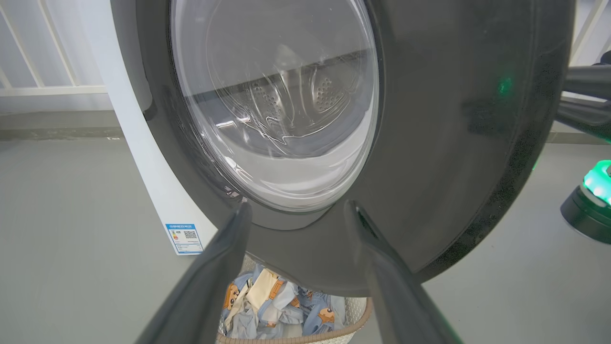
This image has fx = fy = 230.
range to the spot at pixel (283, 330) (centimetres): 44
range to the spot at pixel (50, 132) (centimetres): 109
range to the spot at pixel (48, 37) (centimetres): 96
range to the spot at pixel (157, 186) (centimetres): 47
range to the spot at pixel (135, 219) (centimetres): 71
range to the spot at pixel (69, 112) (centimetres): 124
